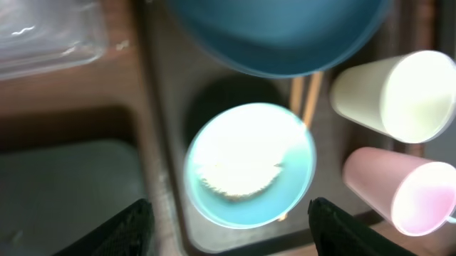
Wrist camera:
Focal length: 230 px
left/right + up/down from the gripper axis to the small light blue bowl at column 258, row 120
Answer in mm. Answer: Right: 30 mm / down: 24 mm
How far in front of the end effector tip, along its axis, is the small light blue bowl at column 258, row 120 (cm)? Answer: 14.3 cm
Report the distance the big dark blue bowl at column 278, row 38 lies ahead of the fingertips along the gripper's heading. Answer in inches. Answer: 6.8 in
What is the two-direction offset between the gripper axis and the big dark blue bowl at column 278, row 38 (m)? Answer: Right: 0.048 m / up: 0.051 m
